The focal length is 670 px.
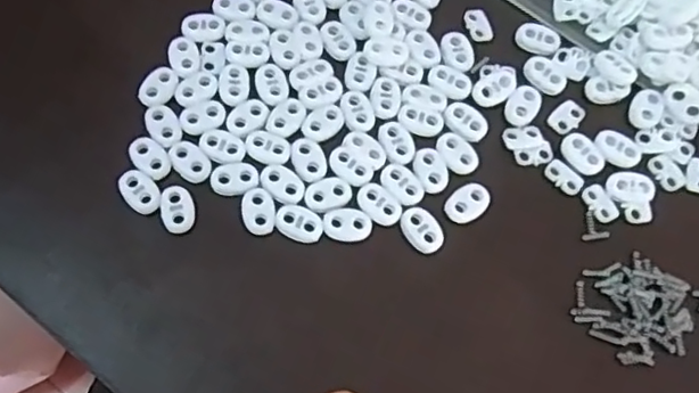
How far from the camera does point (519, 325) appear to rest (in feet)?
1.035

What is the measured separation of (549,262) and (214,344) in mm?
159

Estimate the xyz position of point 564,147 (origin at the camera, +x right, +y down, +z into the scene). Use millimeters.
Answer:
(103, -24, 346)

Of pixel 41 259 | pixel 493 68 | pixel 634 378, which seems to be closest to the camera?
pixel 41 259

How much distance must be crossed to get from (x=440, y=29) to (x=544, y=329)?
0.522 ft

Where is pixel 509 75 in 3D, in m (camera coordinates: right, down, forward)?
(0.079, -0.061, 0.354)

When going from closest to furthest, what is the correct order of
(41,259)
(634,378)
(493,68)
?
(41,259)
(634,378)
(493,68)

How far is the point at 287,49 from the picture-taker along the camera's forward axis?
1.116ft

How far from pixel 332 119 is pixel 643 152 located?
15.3cm

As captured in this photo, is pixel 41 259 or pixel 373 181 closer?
pixel 41 259

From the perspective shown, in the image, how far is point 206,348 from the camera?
28.7 centimetres

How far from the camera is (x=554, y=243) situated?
1.082ft

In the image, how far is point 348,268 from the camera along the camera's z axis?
0.310 meters

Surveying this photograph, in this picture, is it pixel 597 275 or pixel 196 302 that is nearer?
pixel 196 302

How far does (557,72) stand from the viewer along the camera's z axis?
35.9 centimetres

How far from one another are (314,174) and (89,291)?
117 mm

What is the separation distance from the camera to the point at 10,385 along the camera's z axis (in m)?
0.839

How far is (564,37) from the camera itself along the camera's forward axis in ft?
1.206

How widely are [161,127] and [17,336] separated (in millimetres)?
371

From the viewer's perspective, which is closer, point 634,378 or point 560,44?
point 634,378

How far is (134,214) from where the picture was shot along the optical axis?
29.7 centimetres

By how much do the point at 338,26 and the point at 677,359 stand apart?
0.222 metres

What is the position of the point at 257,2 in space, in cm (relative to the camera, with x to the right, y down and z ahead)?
(-4.8, -10.1, 34.7)
